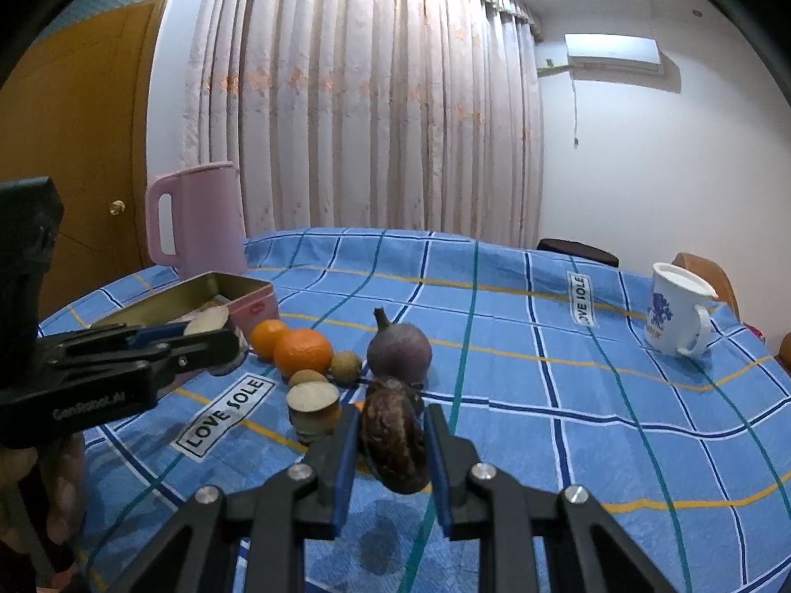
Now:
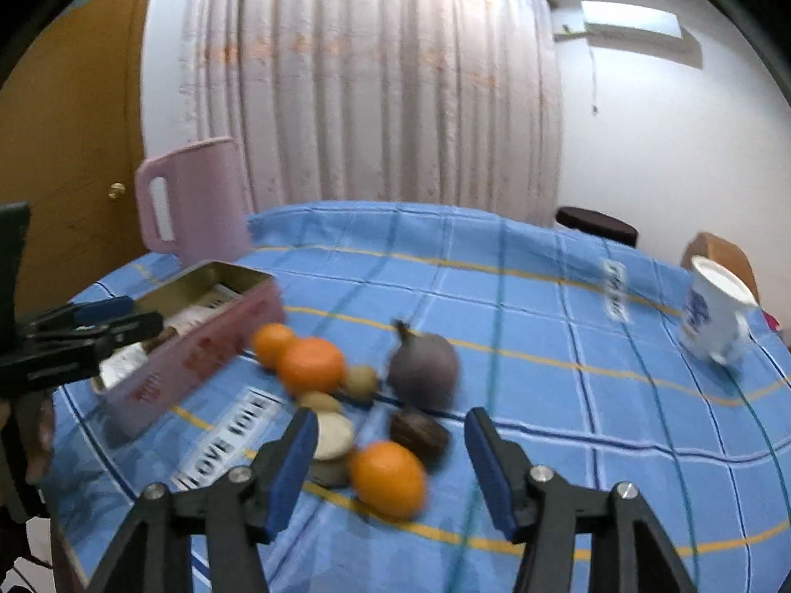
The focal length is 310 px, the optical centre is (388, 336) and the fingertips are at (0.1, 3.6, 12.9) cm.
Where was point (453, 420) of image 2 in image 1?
[424, 397]
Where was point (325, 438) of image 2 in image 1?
[310, 395]
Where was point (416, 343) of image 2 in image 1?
[393, 330]
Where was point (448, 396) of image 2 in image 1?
[422, 376]
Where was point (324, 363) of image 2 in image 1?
[314, 346]
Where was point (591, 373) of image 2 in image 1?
[554, 363]
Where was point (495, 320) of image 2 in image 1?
[467, 324]
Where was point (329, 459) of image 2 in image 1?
[313, 411]
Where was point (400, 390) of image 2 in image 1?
[378, 370]
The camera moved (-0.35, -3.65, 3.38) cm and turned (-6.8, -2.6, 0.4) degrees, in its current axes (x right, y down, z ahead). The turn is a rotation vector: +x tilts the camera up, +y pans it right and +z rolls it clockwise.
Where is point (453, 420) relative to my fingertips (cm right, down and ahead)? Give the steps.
In image 1: (424, 397)
Lens distortion: small
Corrected for the turn = (424, 397) rotated by (6.8, 2.6, -0.4) degrees = (438, 359)
Disparity in y = 359 - 420 = -61 px
Pixels from centre = 359 - 336 = 23 px
Depth = (focal length * move down - pixels from centre * move ahead) / disparity = (310 * (-3.65) - 23 * 3.38) / (-61) = (-1131.5 - 77.74) / (-61) = -1209.24 / (-61) = 19.8 cm
Right of the camera ~ 4.3 cm
Down from the camera ~ 5.6 cm
From the fingertips = (right, down, depth) - fingertips = (4.3, 5.6, 19.8) - (0.1, 3.6, 12.9) = (4.2, 2.0, 6.9) cm
Between the fingers? no
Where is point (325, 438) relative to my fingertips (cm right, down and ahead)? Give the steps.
In image 1: (310, 395)
Lens distortion: small
Corrected for the turn = (310, 395) rotated by (6.8, 2.6, -0.4) degrees = (326, 358)
Disparity in y = 358 - 438 = -80 px
Pixels from centre = 358 - 336 = 22 px
Depth = (focal length * move down - pixels from centre * move ahead) / disparity = (310 * (-3.65) - 22 * 3.38) / (-80) = (-1131.5 - 74.36) / (-80) = -1205.86 / (-80) = 15.1 cm
Right of the camera ~ -3.2 cm
Down from the camera ~ 5.2 cm
From the fingertips = (right, down, depth) - fingertips = (-3.2, 5.2, 15.1) - (0.1, 3.6, 12.9) = (-3.3, 1.6, 2.2) cm
Between the fingers? no
